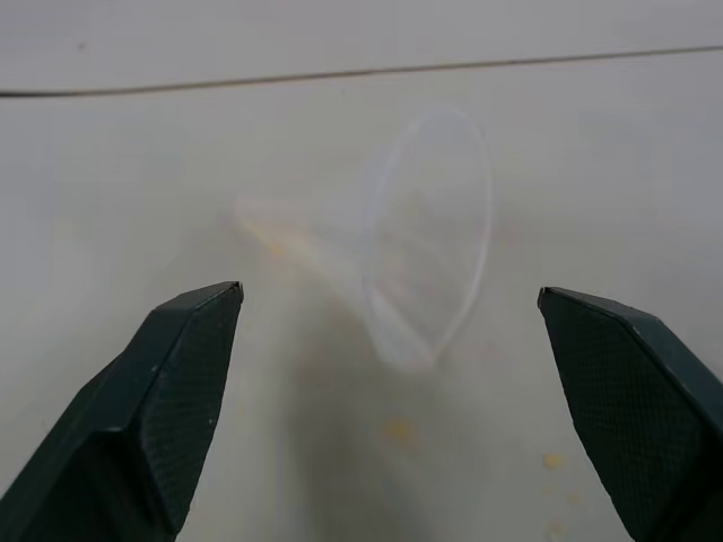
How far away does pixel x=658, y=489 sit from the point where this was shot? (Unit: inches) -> 2.5
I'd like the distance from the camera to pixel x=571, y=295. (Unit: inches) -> 3.6
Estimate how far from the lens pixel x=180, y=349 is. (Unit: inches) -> 2.6
